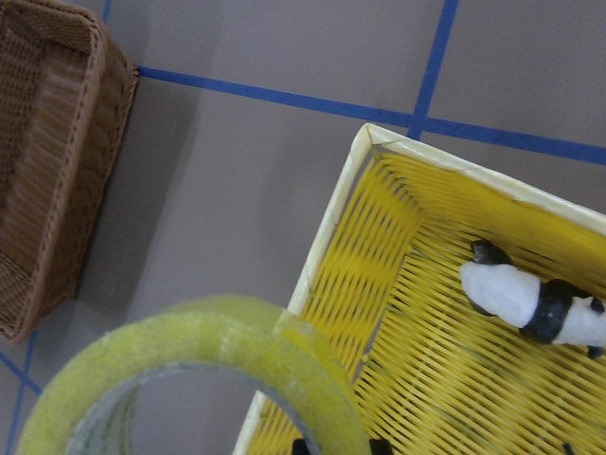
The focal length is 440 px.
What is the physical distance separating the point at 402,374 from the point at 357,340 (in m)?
0.04

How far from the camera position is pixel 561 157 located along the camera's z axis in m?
0.27

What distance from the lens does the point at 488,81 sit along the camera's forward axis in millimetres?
294

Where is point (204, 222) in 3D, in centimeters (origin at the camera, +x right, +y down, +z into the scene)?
(-9.4, -0.3, 41.3)

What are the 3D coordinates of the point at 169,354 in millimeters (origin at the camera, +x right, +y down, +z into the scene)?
(-37, 35, 119)

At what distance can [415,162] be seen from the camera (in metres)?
0.25

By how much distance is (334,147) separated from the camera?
0.35 meters

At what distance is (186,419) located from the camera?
16.11 inches

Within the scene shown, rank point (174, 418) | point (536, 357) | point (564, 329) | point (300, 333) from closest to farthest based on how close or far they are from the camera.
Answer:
1. point (300, 333)
2. point (564, 329)
3. point (536, 357)
4. point (174, 418)

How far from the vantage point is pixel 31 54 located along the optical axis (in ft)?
1.79

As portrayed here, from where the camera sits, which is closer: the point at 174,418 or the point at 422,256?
the point at 422,256

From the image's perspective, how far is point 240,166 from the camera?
0.40m

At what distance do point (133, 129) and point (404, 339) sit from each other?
0.35 m

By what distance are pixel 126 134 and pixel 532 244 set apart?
1.344 ft

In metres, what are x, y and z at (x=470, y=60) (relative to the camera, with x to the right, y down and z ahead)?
(0.115, -0.114, 0.301)

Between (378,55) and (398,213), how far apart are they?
0.13m

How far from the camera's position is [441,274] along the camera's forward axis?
298 millimetres

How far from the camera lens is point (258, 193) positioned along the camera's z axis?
0.38m

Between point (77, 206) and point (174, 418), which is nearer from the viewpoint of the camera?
point (174, 418)

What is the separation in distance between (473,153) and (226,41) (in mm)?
254

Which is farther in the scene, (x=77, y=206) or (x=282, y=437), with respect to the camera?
(x=77, y=206)

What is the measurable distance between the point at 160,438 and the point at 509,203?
0.38m

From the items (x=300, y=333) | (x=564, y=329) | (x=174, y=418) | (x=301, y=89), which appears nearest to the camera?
(x=300, y=333)
